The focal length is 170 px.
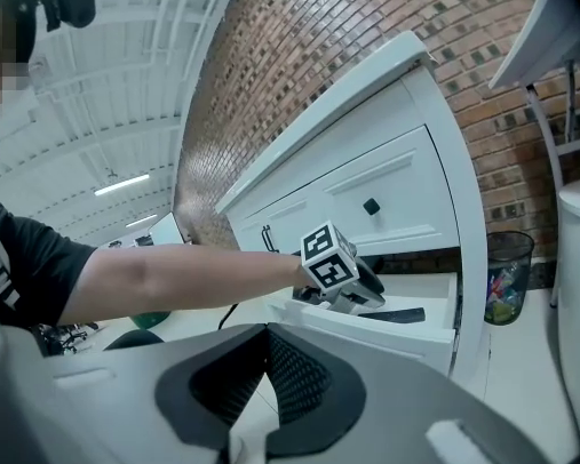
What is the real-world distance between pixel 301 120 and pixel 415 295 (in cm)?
49.6

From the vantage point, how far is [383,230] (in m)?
0.368

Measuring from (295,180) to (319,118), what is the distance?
0.188 metres

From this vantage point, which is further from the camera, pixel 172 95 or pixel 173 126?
pixel 173 126

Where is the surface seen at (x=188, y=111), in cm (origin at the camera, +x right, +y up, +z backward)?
(-138.6, 175.5, -192.5)

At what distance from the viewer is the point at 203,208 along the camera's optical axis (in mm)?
2716

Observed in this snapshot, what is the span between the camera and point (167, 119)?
7.009 feet

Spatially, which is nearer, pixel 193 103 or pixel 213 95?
pixel 213 95

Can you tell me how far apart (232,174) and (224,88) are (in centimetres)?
81.4

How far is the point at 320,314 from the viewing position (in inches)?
10.59

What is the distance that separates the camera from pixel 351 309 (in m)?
0.416

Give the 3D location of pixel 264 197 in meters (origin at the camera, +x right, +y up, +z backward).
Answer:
(-0.090, 0.128, -0.618)

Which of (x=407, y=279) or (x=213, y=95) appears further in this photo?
(x=213, y=95)

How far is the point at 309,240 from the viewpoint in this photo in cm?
29.3

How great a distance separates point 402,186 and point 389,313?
0.279m

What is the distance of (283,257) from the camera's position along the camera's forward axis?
29.7 centimetres

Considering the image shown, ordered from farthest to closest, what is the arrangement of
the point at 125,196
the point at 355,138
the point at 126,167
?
the point at 125,196
the point at 126,167
the point at 355,138

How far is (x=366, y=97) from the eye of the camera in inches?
10.90

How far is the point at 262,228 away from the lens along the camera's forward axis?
70.3 centimetres

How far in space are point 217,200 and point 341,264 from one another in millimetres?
2172

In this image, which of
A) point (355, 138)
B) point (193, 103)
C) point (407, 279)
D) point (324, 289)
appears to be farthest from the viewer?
point (193, 103)

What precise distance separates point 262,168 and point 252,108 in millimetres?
950

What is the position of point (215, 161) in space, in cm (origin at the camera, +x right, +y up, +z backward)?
(-83.4, 82.2, -179.6)
